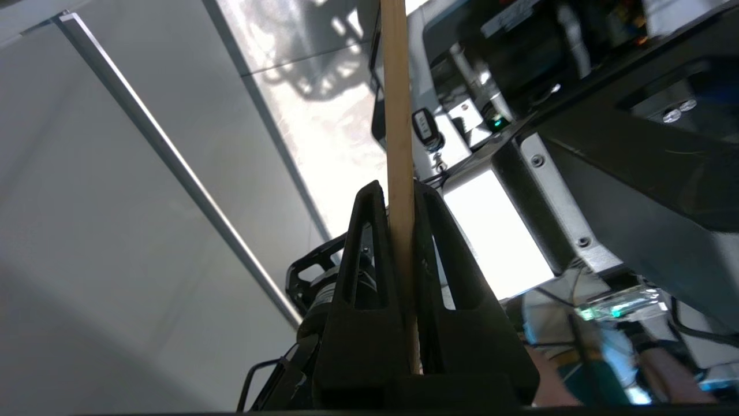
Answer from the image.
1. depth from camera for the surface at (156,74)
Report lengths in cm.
approx. 49.1 cm
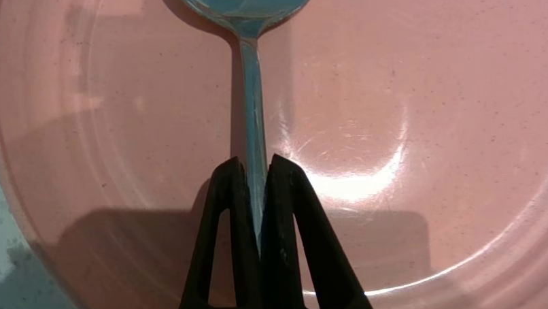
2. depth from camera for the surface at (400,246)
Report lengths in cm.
approx. 13.1 cm
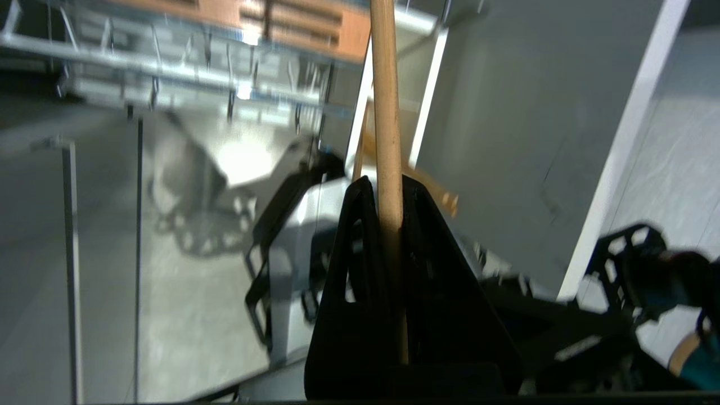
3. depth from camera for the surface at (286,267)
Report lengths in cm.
approx. 75.5 cm
